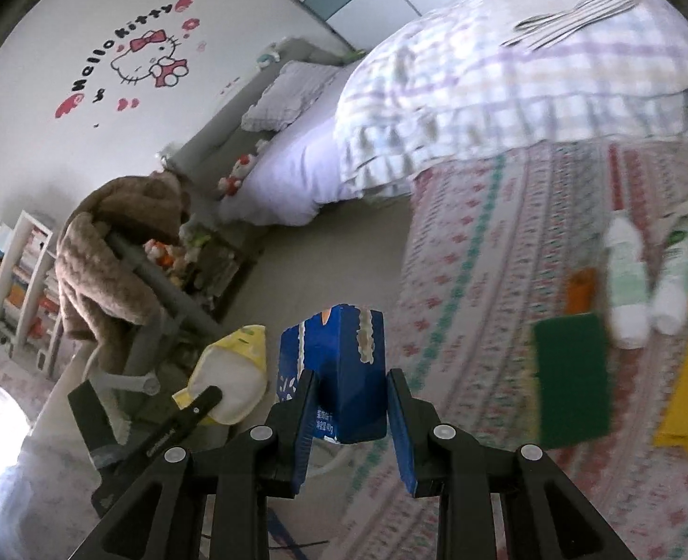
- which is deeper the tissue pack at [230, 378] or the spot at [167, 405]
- the spot at [167, 405]
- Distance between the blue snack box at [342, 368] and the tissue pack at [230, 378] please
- 8.2 in
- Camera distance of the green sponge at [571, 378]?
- 5.4 in
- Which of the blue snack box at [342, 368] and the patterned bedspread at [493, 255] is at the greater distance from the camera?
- the patterned bedspread
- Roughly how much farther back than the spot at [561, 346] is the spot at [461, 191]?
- 8.5 in
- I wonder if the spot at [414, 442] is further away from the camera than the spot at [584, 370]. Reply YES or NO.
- NO
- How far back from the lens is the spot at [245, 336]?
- 11.5 in
